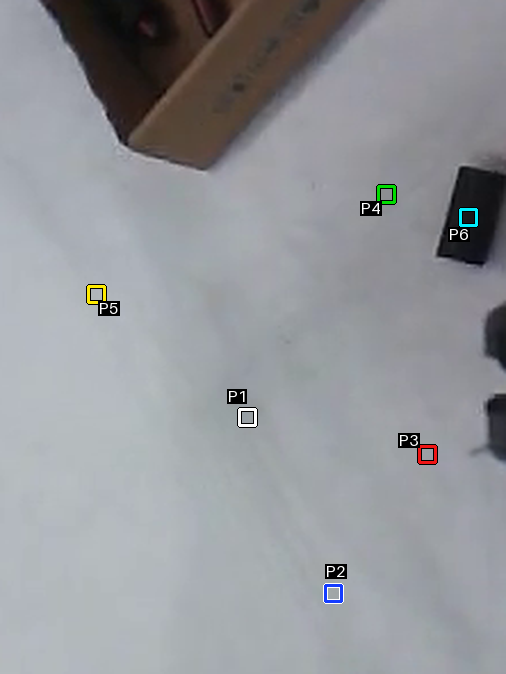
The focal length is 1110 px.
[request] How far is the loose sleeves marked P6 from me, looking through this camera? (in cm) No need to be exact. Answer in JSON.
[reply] {"result_cm": 40}
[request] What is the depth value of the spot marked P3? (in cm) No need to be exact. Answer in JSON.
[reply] {"result_cm": 41}
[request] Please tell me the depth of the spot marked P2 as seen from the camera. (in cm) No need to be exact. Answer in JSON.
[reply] {"result_cm": 43}
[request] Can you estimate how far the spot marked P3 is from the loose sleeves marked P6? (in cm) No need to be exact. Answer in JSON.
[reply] {"result_cm": 9}
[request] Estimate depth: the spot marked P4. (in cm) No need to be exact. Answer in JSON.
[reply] {"result_cm": 43}
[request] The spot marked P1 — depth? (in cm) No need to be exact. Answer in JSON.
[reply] {"result_cm": 46}
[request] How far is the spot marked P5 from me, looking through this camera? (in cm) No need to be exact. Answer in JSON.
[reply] {"result_cm": 51}
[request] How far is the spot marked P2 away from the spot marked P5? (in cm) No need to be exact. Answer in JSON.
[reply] {"result_cm": 18}
